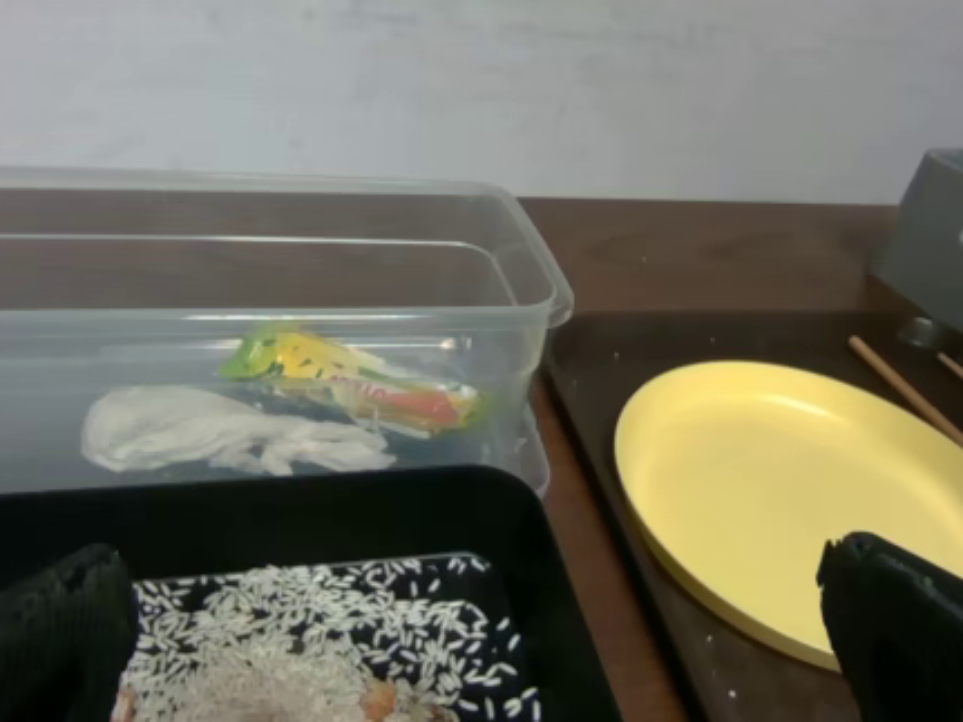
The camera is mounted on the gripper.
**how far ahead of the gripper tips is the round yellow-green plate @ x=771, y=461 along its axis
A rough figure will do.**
0.22 metres

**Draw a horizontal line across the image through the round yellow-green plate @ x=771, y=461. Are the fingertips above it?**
no

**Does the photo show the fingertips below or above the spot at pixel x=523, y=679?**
above

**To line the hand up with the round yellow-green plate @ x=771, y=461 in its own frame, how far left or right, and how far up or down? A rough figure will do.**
right 0.15 metres / down 0.15 metres

